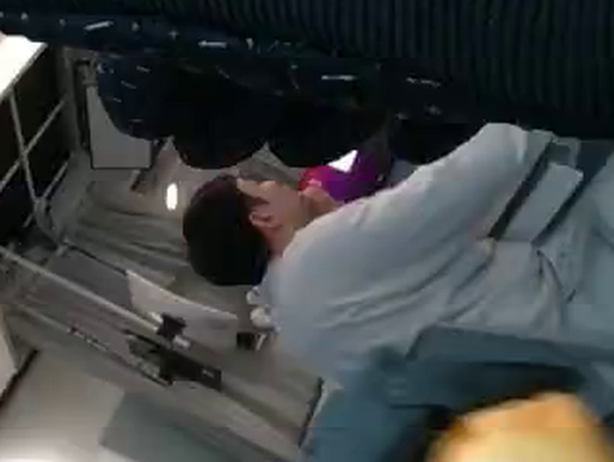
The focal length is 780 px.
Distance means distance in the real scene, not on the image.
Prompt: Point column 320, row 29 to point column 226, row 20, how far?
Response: 1.1 cm

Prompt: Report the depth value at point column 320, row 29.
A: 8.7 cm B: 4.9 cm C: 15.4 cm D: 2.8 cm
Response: A

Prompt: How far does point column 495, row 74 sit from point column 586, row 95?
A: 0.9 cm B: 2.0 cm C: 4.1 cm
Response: A

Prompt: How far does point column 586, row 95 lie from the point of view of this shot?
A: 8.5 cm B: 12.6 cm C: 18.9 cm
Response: A

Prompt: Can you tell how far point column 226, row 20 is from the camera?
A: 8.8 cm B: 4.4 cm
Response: A

